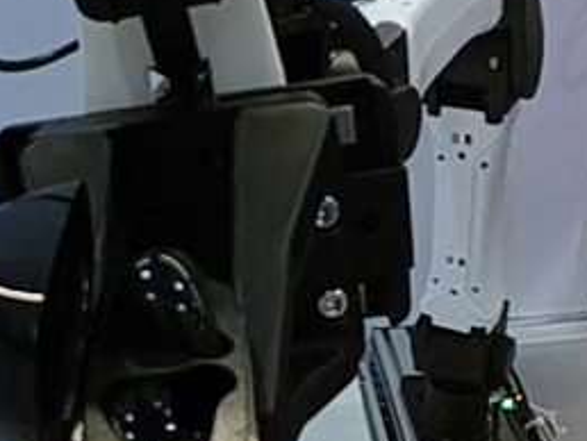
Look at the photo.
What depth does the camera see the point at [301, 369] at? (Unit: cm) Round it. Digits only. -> 16
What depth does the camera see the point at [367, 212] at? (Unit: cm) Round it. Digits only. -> 19
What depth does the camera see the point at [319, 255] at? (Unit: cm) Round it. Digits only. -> 17
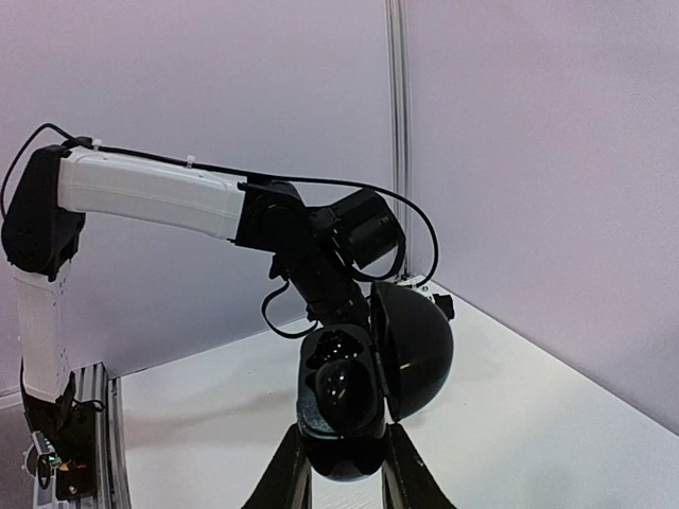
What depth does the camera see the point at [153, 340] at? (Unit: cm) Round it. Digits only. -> 65
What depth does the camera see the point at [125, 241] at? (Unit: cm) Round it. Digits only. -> 56
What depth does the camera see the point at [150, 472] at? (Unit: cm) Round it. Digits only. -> 39
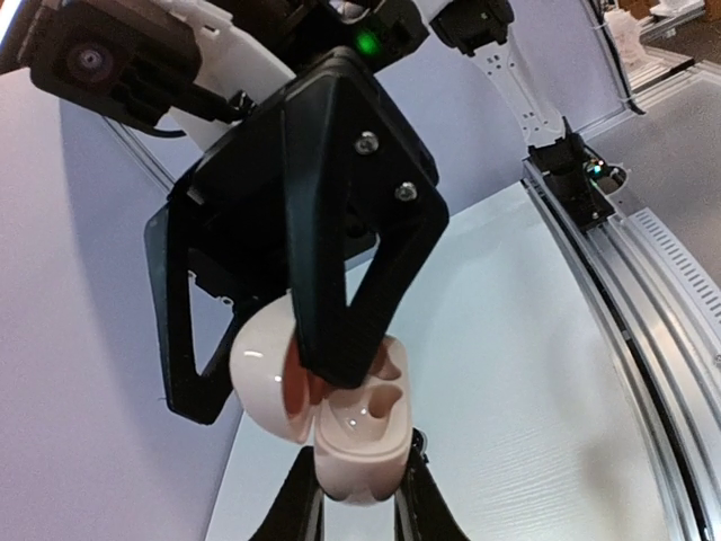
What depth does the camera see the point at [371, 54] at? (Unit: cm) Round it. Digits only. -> 20
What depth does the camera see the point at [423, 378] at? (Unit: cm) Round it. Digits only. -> 55
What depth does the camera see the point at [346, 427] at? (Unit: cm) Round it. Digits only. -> 7
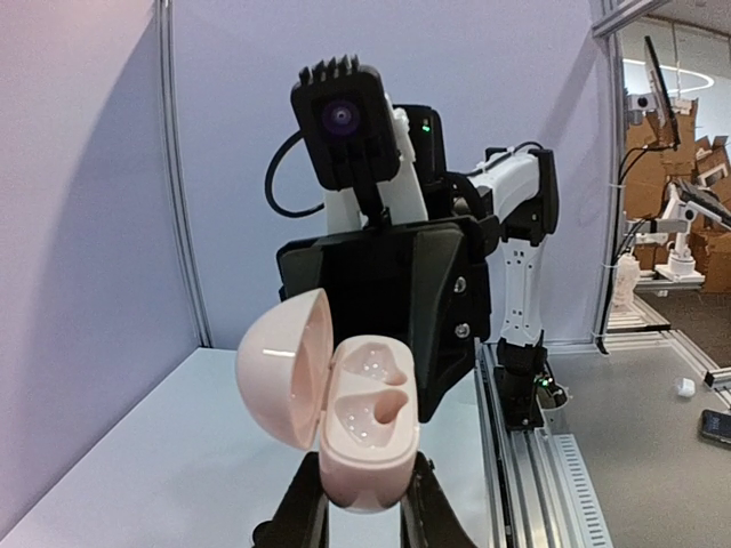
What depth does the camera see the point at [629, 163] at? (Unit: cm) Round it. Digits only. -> 68
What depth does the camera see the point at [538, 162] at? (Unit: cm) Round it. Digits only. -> 45
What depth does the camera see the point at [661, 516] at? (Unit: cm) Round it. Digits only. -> 35
